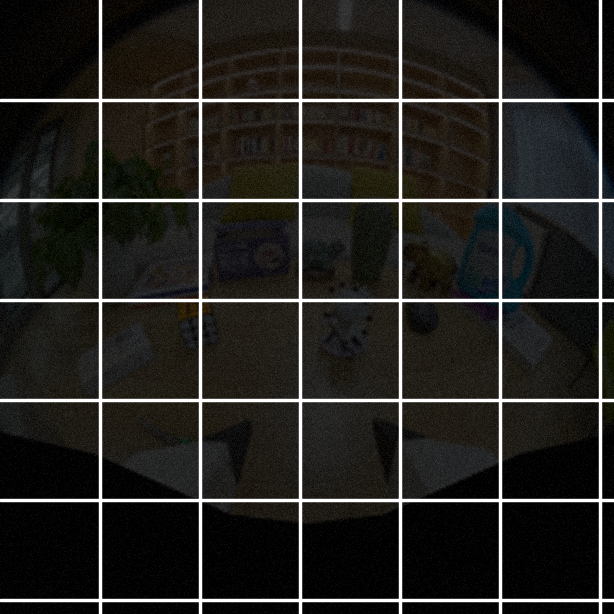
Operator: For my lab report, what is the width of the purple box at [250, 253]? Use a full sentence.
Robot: The breadth of the purple box at [250, 253] is about 15.7 centimetres.
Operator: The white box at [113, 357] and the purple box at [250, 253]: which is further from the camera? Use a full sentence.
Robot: Checking the white box at [113, 357] against the purple box at [250, 253], the farther from the camera turns out to be the purple box.
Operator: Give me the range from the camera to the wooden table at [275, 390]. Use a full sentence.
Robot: The distance between the camera and the wooden table at [275, 390] comes out to 27.1 centimetres.
